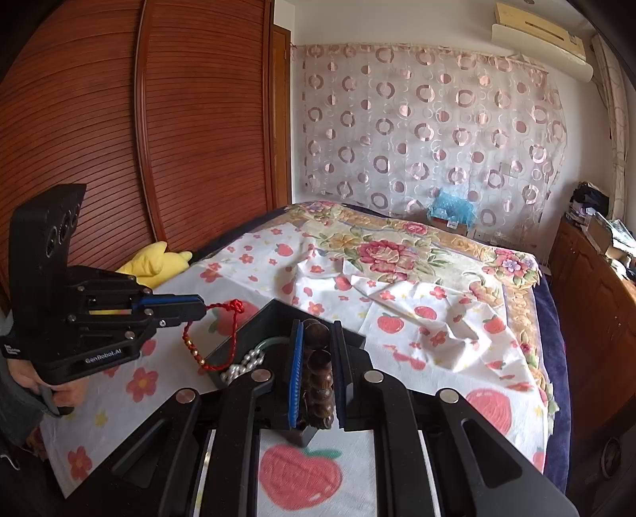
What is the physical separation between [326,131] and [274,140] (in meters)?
0.902

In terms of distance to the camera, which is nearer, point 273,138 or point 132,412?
point 132,412

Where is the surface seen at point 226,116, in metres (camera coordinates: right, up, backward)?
(-0.413, 0.691, -0.904)

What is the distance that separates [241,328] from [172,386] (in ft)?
0.420

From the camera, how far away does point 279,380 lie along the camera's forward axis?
80 mm

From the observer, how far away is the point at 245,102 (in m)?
0.959

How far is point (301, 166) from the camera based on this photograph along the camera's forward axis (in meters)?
2.203

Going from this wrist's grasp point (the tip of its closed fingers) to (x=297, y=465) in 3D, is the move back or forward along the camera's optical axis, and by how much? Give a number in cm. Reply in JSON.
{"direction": "forward", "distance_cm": 5.1}

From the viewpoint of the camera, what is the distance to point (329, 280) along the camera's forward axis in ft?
2.817

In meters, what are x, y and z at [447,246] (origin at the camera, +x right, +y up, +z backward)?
(0.652, 0.109, -1.097)

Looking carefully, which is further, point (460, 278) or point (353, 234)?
point (353, 234)

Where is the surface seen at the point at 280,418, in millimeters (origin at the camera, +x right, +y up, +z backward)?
(-12, -48, -67)

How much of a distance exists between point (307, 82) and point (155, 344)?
228.5 cm

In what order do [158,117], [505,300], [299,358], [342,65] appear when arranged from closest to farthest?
[299,358] < [158,117] < [505,300] < [342,65]

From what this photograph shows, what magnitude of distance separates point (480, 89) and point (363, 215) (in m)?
1.378

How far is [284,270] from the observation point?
92.0cm

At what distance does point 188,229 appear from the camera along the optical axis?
3.096ft

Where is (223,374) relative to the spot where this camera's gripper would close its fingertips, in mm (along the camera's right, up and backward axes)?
(-107, -84, -117)

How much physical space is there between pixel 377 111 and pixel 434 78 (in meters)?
0.564

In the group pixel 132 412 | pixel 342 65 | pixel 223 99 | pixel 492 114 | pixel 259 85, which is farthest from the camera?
pixel 342 65

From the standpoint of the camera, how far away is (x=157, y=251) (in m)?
0.603

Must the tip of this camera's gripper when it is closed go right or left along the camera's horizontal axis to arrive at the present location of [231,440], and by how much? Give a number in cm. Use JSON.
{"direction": "left", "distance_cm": 2.4}

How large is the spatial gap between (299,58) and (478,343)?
2.445 meters

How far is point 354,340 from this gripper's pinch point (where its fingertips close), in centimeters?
13.5

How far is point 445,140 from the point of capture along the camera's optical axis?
1.483m

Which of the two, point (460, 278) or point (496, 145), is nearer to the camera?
point (460, 278)

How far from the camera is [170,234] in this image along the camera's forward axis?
868mm
